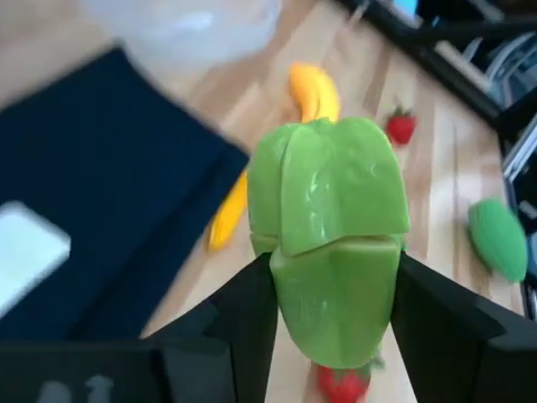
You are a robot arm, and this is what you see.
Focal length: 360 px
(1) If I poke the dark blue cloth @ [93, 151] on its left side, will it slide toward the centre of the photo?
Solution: yes
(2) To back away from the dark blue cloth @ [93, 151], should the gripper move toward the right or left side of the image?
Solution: right
